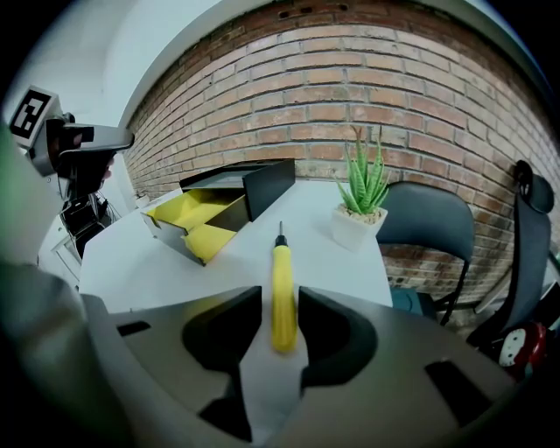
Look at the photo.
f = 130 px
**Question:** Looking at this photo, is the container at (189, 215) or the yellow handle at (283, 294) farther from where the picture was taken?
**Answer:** The container.

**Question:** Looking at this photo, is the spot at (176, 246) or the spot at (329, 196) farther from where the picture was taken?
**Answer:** The spot at (329, 196).

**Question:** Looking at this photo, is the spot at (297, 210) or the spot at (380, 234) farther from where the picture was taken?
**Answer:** The spot at (380, 234).

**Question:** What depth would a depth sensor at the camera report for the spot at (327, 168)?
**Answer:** 387 mm.

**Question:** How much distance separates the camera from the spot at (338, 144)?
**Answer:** 340 mm.

